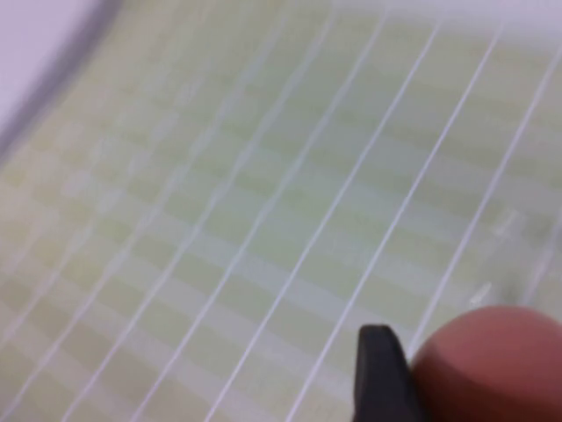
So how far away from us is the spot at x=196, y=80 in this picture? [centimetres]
Roughly 48.8 centimetres from the viewpoint.

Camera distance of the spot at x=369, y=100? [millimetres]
That's 423 millimetres.

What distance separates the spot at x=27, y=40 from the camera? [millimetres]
The spot at x=27, y=40 sits about 558 millimetres away.

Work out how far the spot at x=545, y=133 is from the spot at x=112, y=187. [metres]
It comes to 0.339 metres.

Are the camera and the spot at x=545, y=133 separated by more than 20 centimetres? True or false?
true

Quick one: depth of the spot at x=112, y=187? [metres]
0.462 metres or so.

